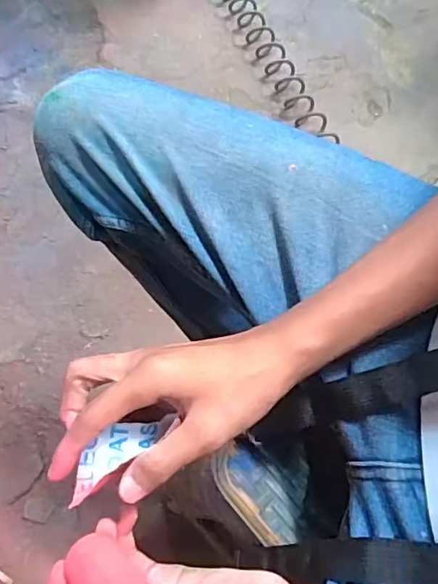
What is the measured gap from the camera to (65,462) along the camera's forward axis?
0.293 metres

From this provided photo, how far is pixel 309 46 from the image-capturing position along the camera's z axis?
1222 millimetres

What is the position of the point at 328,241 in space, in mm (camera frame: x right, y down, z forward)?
(73, -34, 357)

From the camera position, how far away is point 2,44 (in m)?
1.249

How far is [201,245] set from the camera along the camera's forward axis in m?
0.375

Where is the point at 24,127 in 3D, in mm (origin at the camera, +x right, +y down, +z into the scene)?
(-426, -360, 1130)

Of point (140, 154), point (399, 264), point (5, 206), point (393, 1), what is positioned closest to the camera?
point (399, 264)

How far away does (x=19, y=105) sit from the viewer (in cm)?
115.7

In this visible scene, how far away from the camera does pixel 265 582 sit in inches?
11.34

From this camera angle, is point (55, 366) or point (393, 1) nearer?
point (55, 366)

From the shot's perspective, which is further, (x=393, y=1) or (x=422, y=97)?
(x=393, y=1)

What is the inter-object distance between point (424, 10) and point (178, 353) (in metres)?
1.366

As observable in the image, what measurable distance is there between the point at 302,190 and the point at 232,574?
0.239 metres

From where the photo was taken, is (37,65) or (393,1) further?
(393,1)

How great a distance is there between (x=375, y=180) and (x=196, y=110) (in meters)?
0.137

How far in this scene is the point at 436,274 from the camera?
0.316 metres

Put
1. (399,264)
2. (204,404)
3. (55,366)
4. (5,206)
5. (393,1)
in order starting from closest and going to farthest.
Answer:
(204,404) → (399,264) → (55,366) → (5,206) → (393,1)

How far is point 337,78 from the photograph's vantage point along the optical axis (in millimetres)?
1207

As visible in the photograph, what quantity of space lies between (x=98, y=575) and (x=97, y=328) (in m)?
0.740

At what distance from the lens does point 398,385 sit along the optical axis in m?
0.324

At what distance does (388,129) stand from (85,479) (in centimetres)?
109.5

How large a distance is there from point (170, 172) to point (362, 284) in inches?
6.05

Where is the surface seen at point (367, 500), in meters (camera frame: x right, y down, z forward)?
(0.091, 0.128, 0.335)
